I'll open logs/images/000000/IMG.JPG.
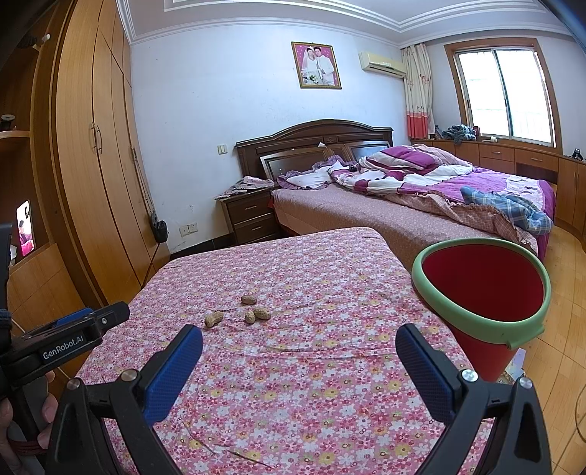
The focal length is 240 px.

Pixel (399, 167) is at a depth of 1.64 meters.
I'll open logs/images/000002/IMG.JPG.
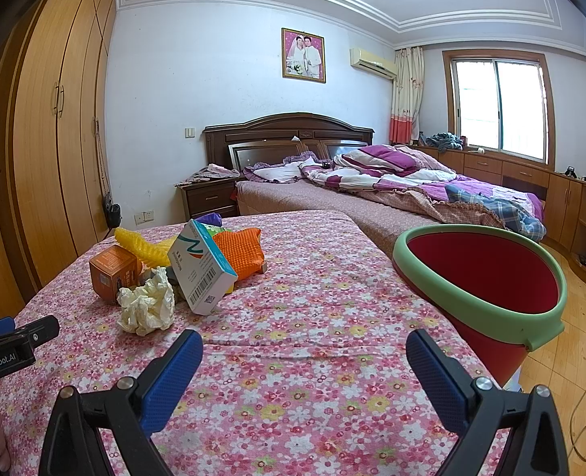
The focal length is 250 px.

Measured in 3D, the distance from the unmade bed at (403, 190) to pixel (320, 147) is 1.83 meters.
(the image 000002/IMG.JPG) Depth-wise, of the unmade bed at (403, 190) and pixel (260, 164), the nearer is the unmade bed at (403, 190).
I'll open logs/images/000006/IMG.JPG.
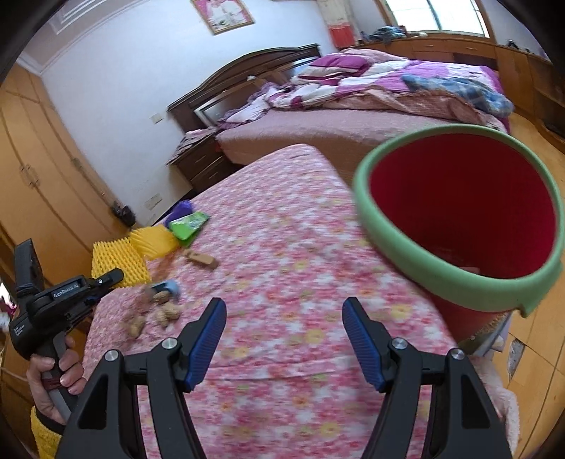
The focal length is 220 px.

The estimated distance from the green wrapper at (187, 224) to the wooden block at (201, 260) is 0.09 meters.
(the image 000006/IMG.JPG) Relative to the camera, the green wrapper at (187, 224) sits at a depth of 0.31 meters.
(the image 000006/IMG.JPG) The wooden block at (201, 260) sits 0.25 meters from the camera.
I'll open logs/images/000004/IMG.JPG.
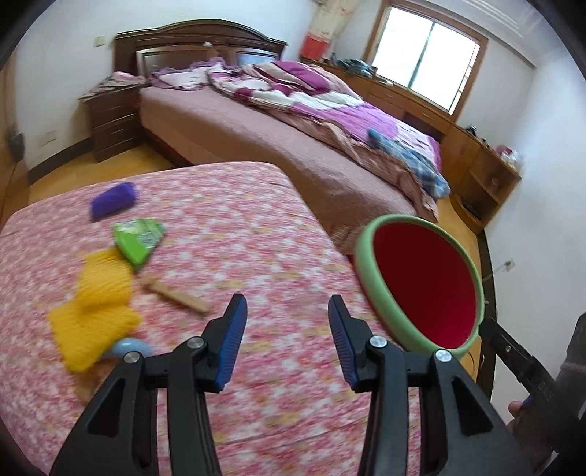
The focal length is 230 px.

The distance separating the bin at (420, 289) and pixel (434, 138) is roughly 2.70 meters.
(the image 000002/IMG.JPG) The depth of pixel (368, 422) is 0.10 meters.
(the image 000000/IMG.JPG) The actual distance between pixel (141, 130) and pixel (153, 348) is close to 2.22 meters.
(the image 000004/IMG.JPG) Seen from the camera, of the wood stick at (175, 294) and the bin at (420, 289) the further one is the bin.
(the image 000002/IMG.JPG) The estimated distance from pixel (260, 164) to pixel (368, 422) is 2.23 meters.
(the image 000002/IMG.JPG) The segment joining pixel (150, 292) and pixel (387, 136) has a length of 3.70 meters.
